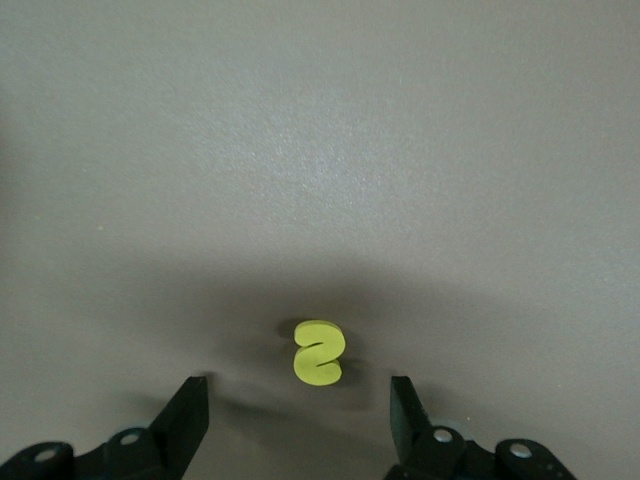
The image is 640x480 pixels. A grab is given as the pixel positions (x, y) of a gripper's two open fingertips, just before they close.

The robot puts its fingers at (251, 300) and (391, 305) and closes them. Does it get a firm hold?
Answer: No

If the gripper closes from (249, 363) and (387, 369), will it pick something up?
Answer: Yes

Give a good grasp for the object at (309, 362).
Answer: [[268, 348], [369, 350]]

